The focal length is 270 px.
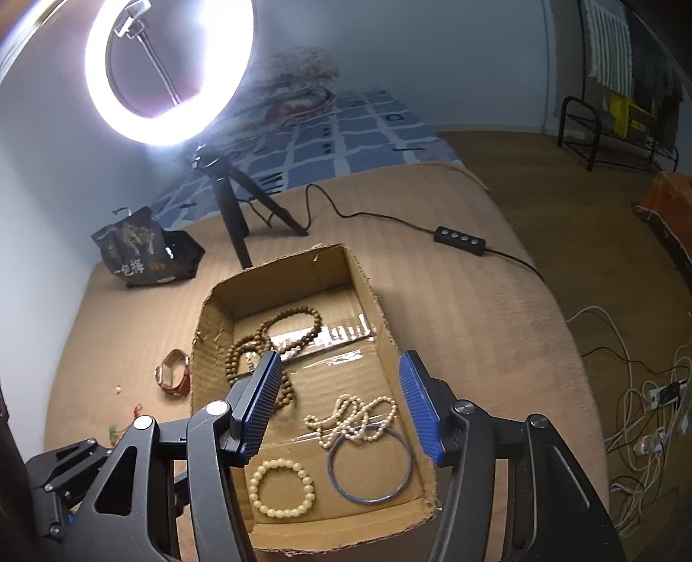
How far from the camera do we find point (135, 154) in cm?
69.1

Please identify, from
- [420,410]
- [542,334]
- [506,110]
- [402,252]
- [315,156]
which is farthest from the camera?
[506,110]

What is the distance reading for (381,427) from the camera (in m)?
0.20

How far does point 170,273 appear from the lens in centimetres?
38.8

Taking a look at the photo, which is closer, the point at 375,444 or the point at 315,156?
the point at 375,444

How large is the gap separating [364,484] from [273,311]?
214mm

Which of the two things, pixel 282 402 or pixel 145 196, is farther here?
pixel 145 196

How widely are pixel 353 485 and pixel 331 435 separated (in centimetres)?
4.9

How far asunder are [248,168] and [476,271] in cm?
68.3

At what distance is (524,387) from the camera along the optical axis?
0.640 ft

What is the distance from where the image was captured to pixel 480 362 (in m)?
0.22

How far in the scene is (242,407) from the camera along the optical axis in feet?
0.26

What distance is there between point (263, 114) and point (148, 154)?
502 millimetres

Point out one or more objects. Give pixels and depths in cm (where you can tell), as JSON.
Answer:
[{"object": "cream bead bracelet", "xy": [281, 488]}, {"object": "dark printed bag", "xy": [143, 250], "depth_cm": 37.0}, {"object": "thin metal bangle", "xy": [372, 462]}, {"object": "red-strapped watch", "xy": [173, 373], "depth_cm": 29.0}, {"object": "white pearl strand", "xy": [350, 417]}, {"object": "black tripod", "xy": [233, 212], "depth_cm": 31.7}]

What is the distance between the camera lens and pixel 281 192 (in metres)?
0.52

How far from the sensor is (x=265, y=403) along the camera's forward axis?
92 mm

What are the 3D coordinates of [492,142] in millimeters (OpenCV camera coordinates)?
(885, -847, 1198)

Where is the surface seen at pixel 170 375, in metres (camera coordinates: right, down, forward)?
(-0.224, 0.115, 0.284)
